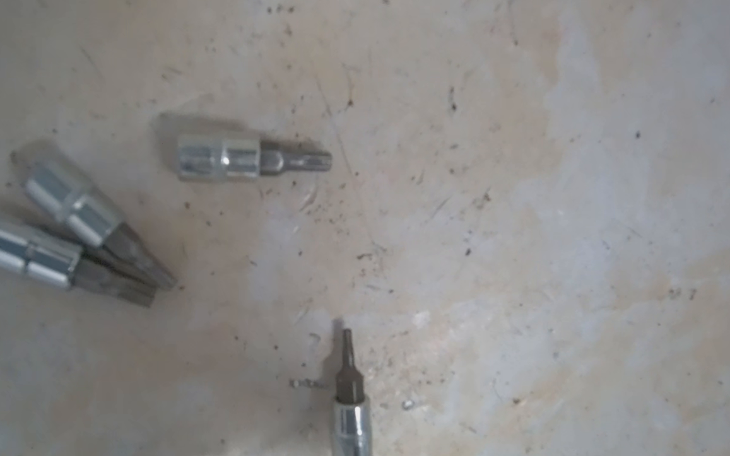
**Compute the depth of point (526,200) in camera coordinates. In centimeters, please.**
Looks like 11.7 cm.

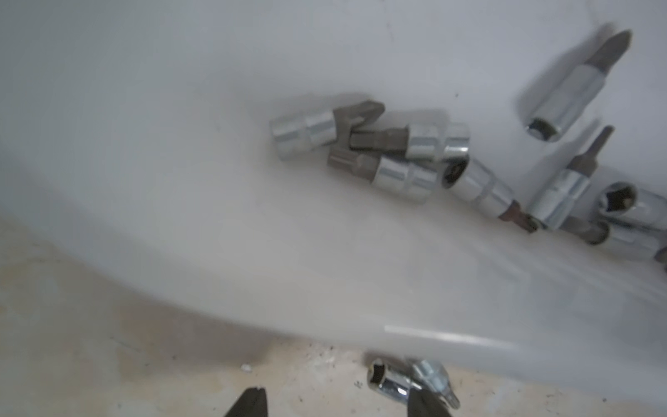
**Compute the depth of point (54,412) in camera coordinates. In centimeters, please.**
Looks like 9.6 cm.

